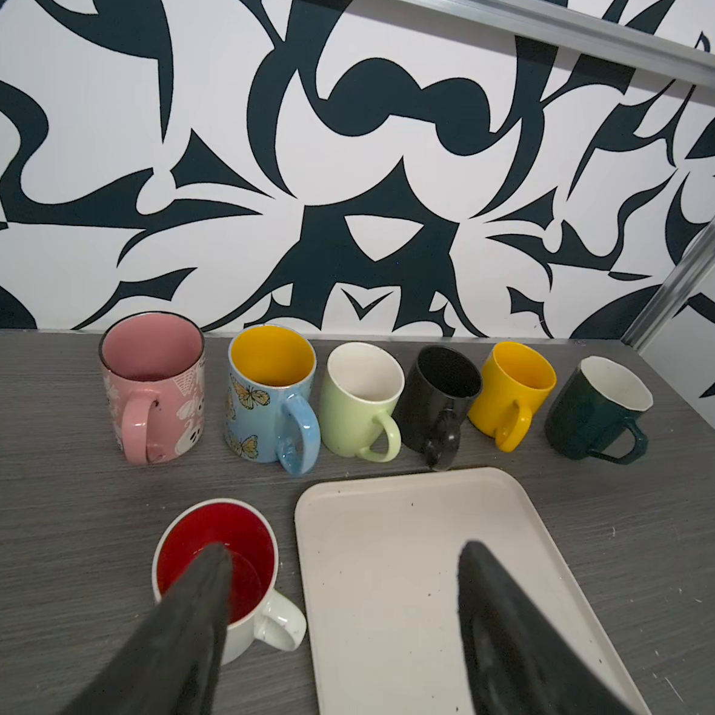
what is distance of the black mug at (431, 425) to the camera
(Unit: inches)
18.2 inches
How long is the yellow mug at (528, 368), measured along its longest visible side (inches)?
4.7 inches
